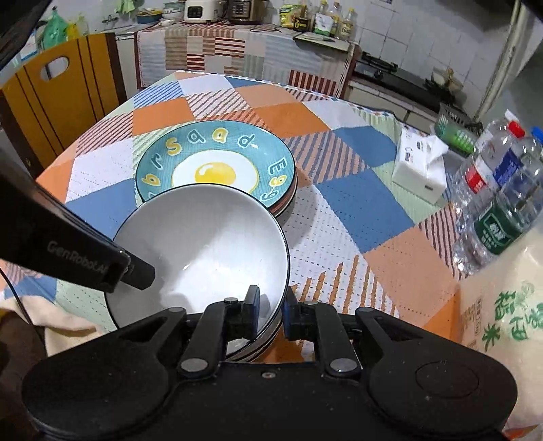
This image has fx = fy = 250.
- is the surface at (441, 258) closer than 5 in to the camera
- Nope
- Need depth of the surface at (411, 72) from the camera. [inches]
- Approx. 45.8 in
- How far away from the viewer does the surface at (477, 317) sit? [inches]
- Approx. 7.3 in
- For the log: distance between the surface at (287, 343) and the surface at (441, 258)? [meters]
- Approx. 0.250 m
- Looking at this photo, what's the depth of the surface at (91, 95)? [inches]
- Approx. 19.7 in
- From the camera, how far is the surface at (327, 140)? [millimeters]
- Approx. 425 mm
